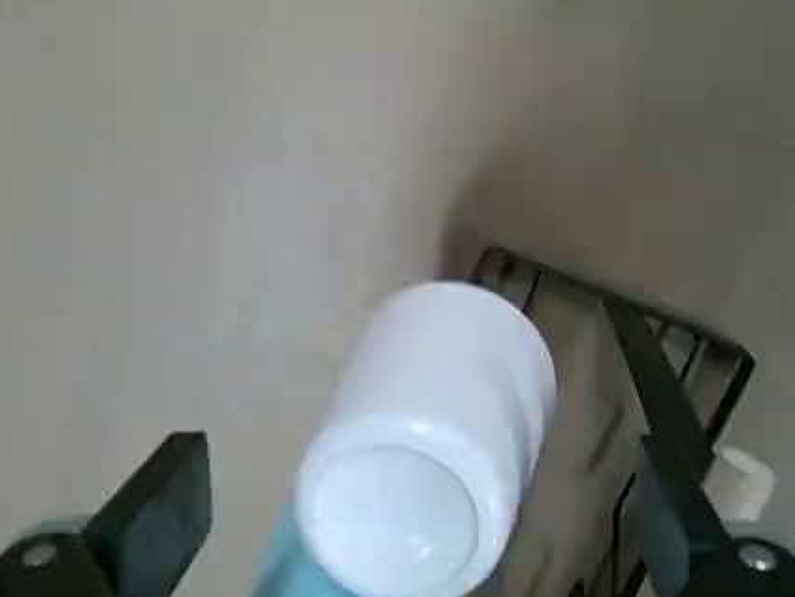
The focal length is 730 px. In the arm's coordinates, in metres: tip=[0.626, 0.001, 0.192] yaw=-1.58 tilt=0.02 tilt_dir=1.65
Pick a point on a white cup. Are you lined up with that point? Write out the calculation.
White cup: pixel (422, 454)
Going straight down, the gripper lands at: (433, 423)
Offset right in the image: about -0.002 m
Offset up in the image: about -0.008 m
Image right, in the arm's axes = (cos(yaw), sin(yaw)) = (cos(-1.58), sin(-1.58)) = (-0.009, -1.000)
Image up, in the arm's axes = (-sin(yaw), cos(yaw)) = (1.000, -0.009)
Move = offset right * image right + offset up * image up = -0.002 * (-0.009, -1.000) + (-0.008) * (1.000, -0.009) = (-0.008, 0.002) m
Target = tip + move = (0.626, 0.001) + (-0.008, 0.002) = (0.618, 0.003) m
Distance to move = sqrt((-0.008)^2 + 0.002^2) = 0.008 m
Lined up (within 0.02 m)? 0.008 < 0.02, so yes
